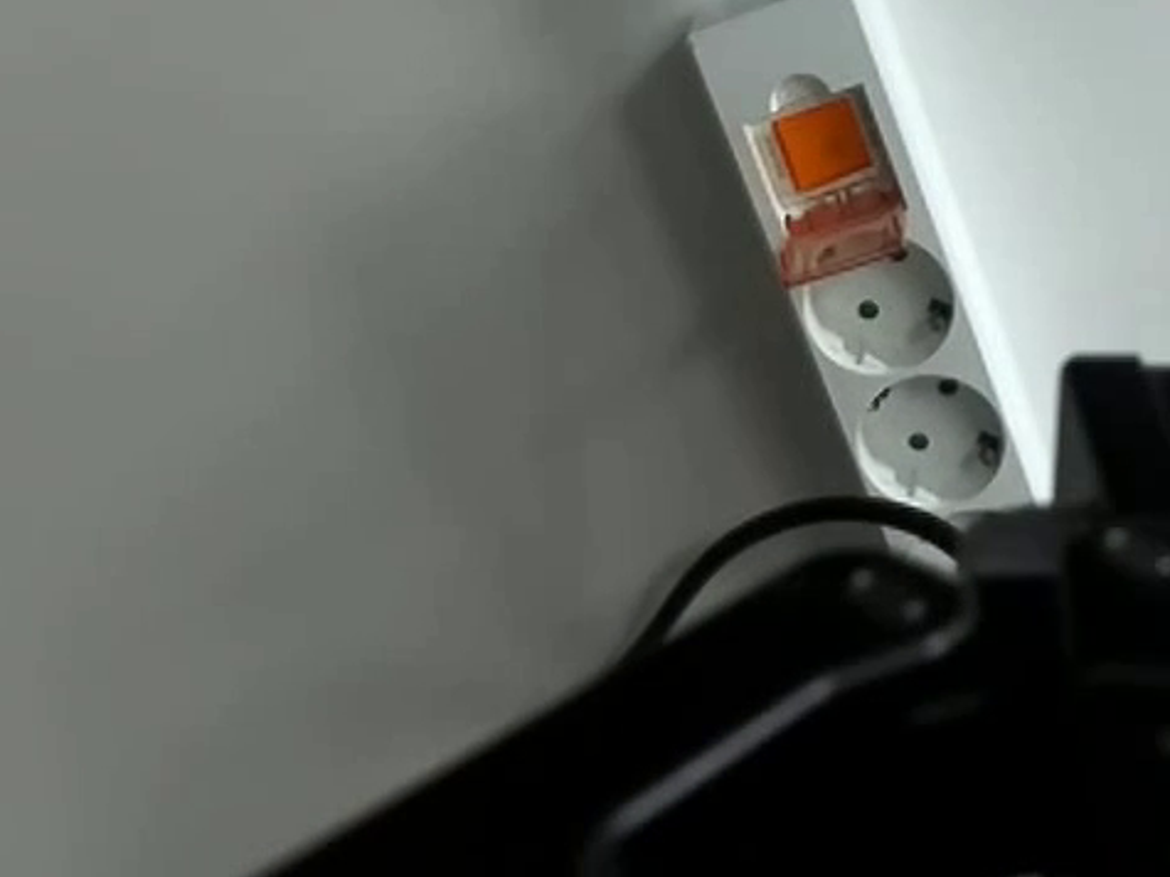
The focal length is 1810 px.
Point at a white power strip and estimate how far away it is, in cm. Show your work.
Location: (826, 131)
Endpoints: (787, 290), (958, 228)
Apparent size = √((958 - 787)² + (290 - 228)²) = 182 px
Real size ≈ 4.9 cm
Depth = focal length · real size / apparent size = 1810 · 4.9 / 182 = 48.7 cm
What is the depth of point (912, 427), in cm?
50.4
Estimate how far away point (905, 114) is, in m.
0.472
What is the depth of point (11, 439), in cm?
56.4
